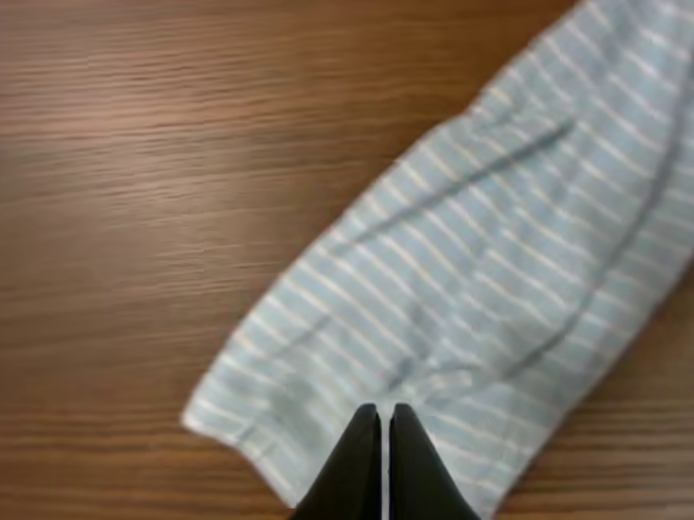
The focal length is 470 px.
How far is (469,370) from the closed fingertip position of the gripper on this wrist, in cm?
10.5

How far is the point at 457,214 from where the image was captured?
19.6 cm

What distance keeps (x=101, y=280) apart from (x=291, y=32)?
13.8cm

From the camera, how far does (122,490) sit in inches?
8.93

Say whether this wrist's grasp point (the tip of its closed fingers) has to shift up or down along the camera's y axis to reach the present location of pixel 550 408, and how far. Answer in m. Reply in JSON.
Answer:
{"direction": "down", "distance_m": 0.029}

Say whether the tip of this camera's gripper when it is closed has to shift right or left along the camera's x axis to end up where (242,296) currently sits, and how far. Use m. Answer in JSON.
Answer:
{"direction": "left", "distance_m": 0.053}

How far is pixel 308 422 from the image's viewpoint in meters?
0.205

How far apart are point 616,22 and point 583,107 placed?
37 millimetres

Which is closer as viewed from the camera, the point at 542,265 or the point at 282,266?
the point at 542,265

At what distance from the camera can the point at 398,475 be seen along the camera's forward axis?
0.065 m

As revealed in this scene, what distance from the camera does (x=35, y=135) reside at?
22.0 centimetres

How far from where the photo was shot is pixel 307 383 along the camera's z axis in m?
0.205

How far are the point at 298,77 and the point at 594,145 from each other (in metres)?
0.128

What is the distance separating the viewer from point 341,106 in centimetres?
20.0

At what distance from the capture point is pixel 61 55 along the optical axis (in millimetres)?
216

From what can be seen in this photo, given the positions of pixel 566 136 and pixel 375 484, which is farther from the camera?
pixel 566 136

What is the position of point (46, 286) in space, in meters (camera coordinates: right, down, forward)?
(-0.135, 0.012, 0.224)

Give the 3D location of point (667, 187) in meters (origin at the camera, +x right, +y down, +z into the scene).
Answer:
(0.133, -0.030, 0.183)

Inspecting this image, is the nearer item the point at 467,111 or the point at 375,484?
the point at 375,484

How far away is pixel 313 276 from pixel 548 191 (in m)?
0.106

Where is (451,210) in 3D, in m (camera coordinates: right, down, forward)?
(0.045, -0.021, 0.196)

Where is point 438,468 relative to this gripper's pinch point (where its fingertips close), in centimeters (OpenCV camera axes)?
(0.5, -0.4, -2.9)

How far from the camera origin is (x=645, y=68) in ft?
0.594

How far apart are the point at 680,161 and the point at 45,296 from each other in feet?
0.931
